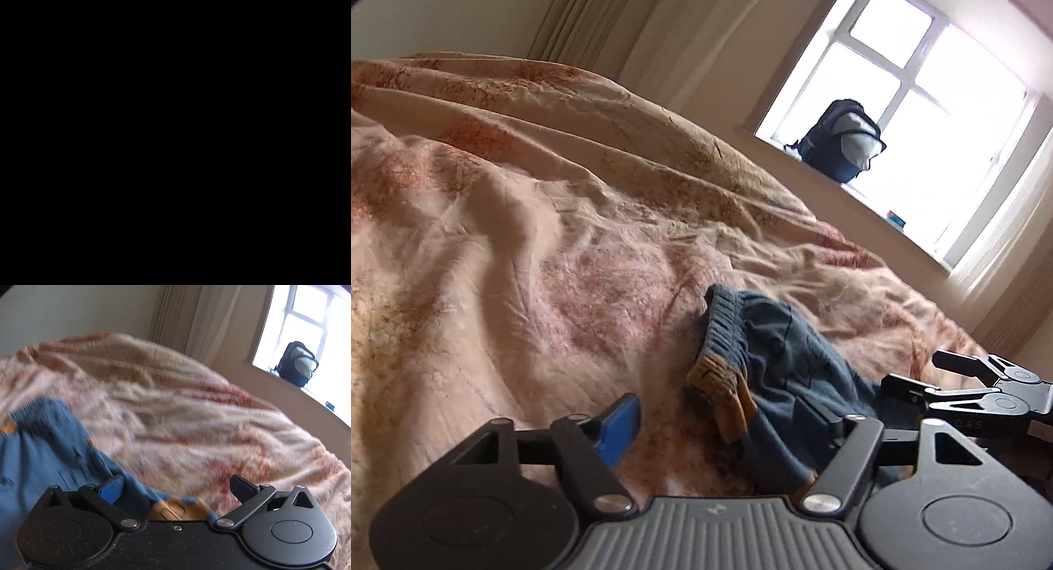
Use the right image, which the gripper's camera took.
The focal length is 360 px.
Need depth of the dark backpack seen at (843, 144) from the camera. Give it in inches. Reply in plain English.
In this image, the depth of the dark backpack seen at (843, 144) is roughly 60.3 inches.

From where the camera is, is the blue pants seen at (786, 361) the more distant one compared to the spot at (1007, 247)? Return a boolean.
false

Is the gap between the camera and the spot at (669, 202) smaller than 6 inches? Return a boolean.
false

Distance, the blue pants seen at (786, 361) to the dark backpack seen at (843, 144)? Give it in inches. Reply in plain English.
distance from the blue pants seen at (786, 361) to the dark backpack seen at (843, 144) is roughly 64.6 inches

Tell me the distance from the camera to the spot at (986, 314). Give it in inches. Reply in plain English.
From the look of it, the spot at (986, 314) is 53.7 inches from the camera.

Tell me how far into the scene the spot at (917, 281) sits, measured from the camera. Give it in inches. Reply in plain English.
The distance between the lens and the spot at (917, 281) is 61.8 inches.

